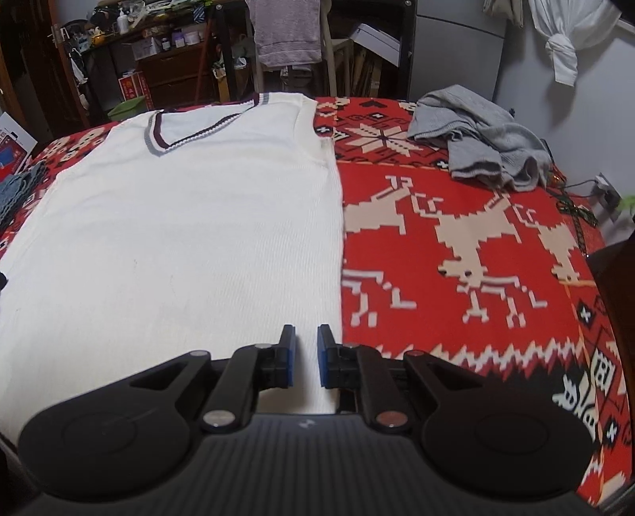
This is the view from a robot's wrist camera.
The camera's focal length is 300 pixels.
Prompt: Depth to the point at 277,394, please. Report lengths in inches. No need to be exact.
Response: About 6 in.

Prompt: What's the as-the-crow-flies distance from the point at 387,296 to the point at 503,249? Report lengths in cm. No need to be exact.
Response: About 12 cm, straight-line.

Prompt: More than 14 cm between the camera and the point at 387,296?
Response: Yep.

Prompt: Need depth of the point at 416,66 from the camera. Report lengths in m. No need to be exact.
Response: Depth: 1.19 m.

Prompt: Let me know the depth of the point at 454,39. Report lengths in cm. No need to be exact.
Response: It's about 102 cm away.

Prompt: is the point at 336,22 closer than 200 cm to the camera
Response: Yep.

